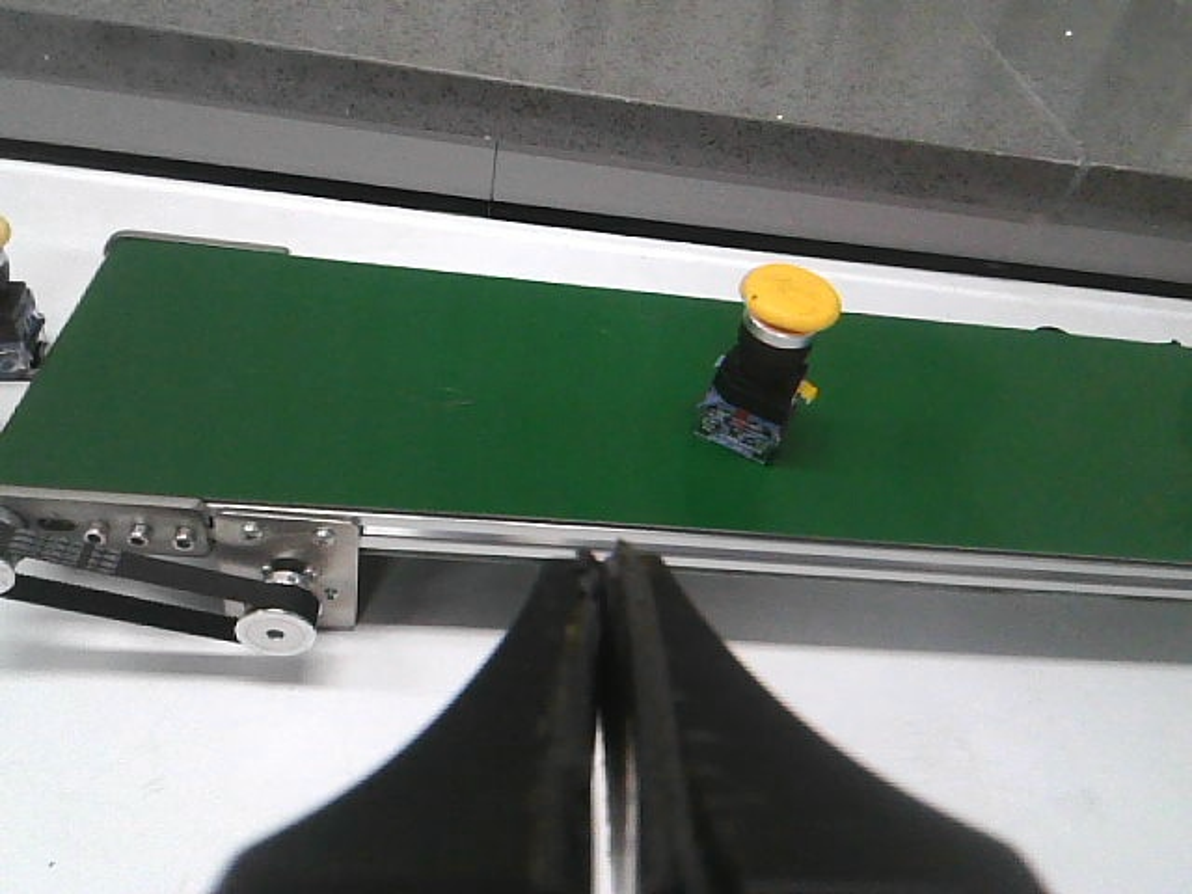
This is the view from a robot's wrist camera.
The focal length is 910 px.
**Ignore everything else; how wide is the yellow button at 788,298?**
Close to 3.6 cm.

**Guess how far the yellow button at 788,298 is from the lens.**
I'd say 33.6 cm.

